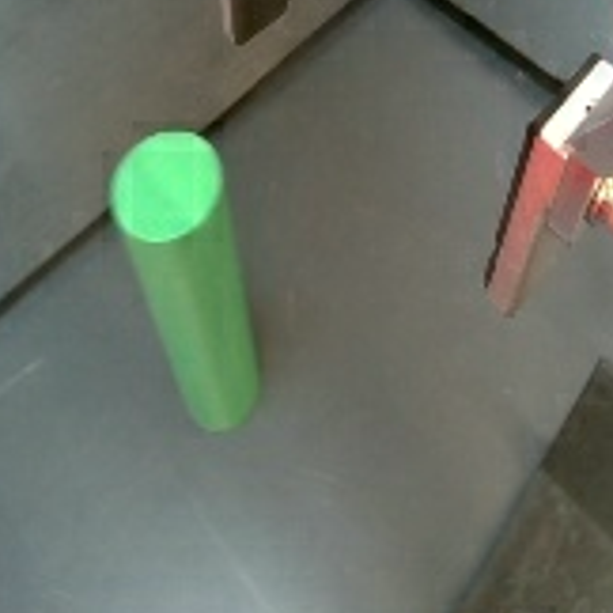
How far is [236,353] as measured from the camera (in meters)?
0.223

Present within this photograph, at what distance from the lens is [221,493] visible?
24.1cm

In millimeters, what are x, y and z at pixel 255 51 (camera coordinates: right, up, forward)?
(-28, 106, 323)

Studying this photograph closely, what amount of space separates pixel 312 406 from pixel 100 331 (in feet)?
0.331

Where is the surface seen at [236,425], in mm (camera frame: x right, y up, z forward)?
(-29, -37, 252)

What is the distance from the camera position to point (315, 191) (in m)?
0.301

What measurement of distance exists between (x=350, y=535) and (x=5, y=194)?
18.8 cm

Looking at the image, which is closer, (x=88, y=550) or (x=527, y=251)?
(x=527, y=251)

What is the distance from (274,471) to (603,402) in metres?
0.128

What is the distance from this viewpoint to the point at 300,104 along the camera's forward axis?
1.072 feet

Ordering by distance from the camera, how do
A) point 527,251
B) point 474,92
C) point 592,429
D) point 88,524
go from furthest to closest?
point 474,92 > point 88,524 > point 592,429 > point 527,251

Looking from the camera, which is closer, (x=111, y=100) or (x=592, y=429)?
(x=592, y=429)

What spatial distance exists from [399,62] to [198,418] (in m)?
0.194

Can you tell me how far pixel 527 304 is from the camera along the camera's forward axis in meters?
0.268

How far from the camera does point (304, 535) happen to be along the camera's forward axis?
233 mm

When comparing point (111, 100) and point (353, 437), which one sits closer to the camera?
point (353, 437)

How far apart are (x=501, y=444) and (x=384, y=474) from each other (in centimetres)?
5.0

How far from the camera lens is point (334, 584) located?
226mm

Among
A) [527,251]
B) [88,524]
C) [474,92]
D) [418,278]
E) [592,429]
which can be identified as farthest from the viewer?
[474,92]

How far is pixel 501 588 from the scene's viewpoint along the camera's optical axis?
215 mm

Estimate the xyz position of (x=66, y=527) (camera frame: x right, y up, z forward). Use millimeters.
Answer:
(-93, -64, 239)

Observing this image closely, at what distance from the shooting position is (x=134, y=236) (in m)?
0.169

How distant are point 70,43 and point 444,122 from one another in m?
0.192
